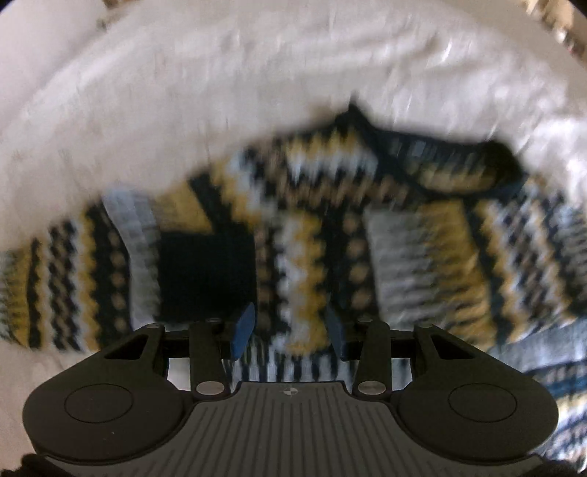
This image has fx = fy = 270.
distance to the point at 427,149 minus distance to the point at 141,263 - 4.6 centimetres
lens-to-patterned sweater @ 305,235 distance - 18.7 centimetres
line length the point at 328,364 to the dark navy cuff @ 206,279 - 9.3 centimetres
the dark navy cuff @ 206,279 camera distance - 16.8 centimetres
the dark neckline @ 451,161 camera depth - 21.2 centimetres
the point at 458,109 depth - 24.0 centimetres
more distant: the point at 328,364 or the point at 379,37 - the point at 379,37
